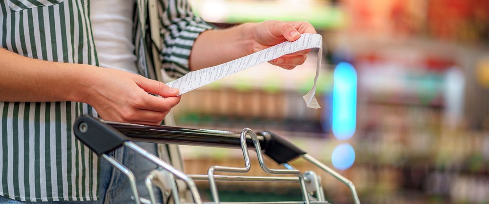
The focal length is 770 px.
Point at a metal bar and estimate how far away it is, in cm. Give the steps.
Location: (183, 135)
Opposite edges: (103, 121), (265, 144)
Size in pixels = sqrt((265 - 103)^2 + (144 - 121)^2) = 164 px
Physical size ≈ 28.9 cm
Depth = focal length * physical size / size in pixels = 770 * 28.9 / 164 = 135.7 cm
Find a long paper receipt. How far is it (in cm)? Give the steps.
Location: (251, 61)
Opposite edges: (167, 83), (322, 54)
Size in pixels = sqrt((322 - 167)^2 + (83 - 54)^2) = 158 px
Physical size ≈ 28.0 cm
Depth = focal length * physical size / size in pixels = 770 * 28.0 / 158 = 136.5 cm
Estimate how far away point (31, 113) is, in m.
1.480
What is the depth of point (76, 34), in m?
1.553
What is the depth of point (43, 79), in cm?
140.4
